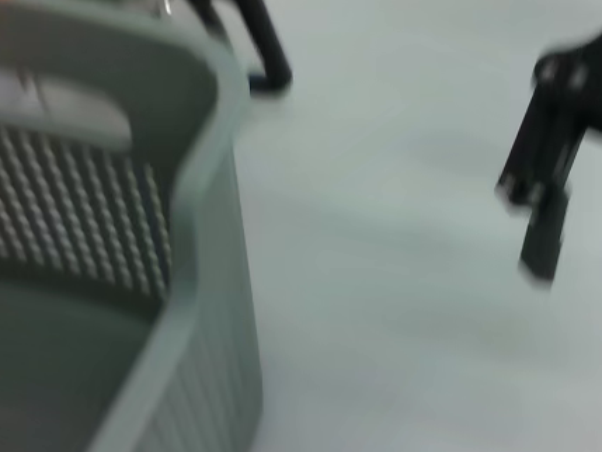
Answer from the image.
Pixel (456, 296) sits 447 mm from the camera.
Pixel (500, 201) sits 491 mm from the camera.
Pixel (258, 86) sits 548 mm from the camera.
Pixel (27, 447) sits 402 mm from the camera.
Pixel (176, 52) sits 298 mm from the camera.
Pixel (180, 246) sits 250 mm from the camera.
